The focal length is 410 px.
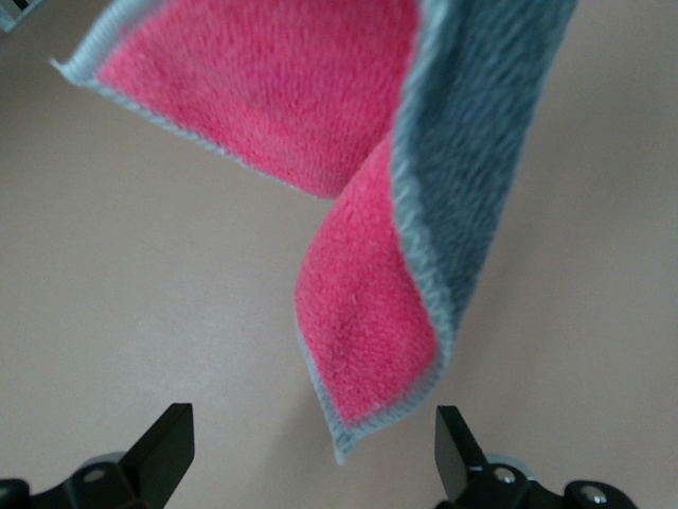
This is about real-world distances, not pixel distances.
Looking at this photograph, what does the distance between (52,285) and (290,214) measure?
23.4 centimetres

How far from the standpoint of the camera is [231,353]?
389 mm

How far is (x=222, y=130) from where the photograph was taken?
0.139 m

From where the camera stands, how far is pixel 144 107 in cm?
13.1

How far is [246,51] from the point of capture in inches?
4.59

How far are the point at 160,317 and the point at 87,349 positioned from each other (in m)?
0.069

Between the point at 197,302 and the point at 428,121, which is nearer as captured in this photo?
the point at 428,121

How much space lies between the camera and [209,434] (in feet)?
1.223

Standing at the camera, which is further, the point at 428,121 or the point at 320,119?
the point at 320,119

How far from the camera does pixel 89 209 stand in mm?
400

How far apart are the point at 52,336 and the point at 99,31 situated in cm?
35.1

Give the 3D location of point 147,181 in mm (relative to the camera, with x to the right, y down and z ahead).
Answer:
(-197, -78, 413)

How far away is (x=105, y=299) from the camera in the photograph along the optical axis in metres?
0.385

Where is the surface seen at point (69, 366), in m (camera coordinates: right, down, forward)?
(-0.248, 0.097, 0.370)

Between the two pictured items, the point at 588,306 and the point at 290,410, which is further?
the point at 588,306

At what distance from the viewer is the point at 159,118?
0.438ft

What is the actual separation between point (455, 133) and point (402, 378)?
0.213 feet

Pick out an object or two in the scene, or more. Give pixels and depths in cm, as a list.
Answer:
- towel (372,212): 10.5 cm
